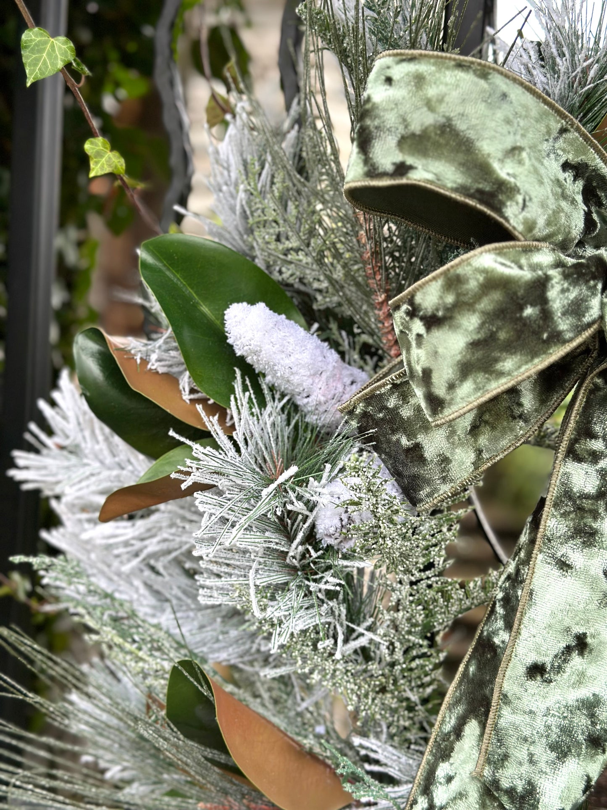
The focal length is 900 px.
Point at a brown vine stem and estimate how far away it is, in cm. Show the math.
Pixel: (377, 286)
Opposite edges: (361, 211), (393, 355)
Apparent size = √((393 - 361)² + (355 - 211)²) = 148 px
Actual size ≈ 8.4 cm
Depth = focal length · actual size / apparent size = 900 · 8.4 / 148 = 51.1 cm
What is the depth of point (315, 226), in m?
0.53
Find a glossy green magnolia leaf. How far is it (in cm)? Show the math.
Pixel: (206, 301)
Opposite edges: (179, 233), (229, 405)
Apparent size = √((229 - 179)² + (405 - 233)²) = 179 px
Actual size ≈ 10.0 cm
Depth = focal length · actual size / apparent size = 900 · 10.0 / 179 = 50.3 cm
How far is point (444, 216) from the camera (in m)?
0.45
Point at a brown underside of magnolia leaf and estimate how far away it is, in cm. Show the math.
Pixel: (165, 389)
Opposite edges: (103, 335), (228, 434)
Apparent size = √((228 - 103)² + (434 - 335)²) = 159 px
Actual size ≈ 9.2 cm
Depth = focal length · actual size / apparent size = 900 · 9.2 / 159 = 52.1 cm
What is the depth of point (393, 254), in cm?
51.9
